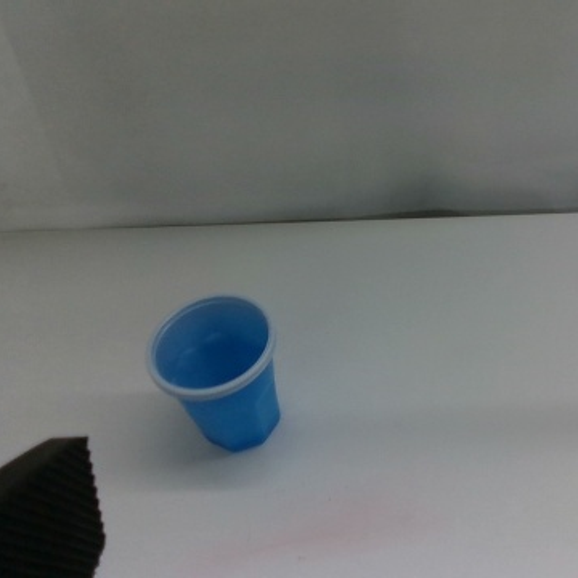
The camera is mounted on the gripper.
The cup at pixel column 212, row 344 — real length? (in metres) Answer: 0.093 m.
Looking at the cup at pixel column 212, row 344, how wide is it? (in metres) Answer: 0.065 m.
